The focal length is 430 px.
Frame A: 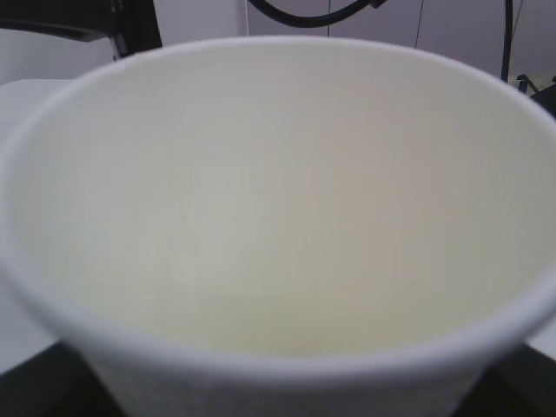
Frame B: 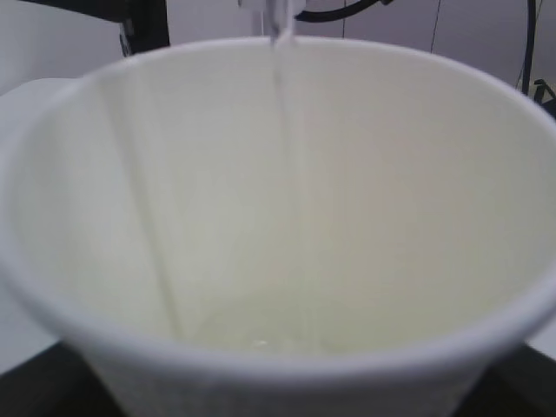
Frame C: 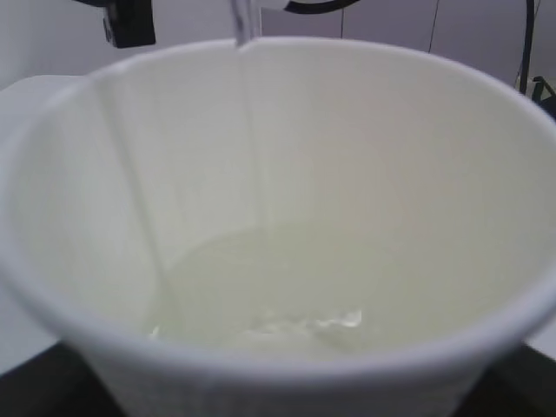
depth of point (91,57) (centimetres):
63.8
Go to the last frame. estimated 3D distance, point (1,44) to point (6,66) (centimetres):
2.9
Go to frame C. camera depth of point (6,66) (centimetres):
58.2
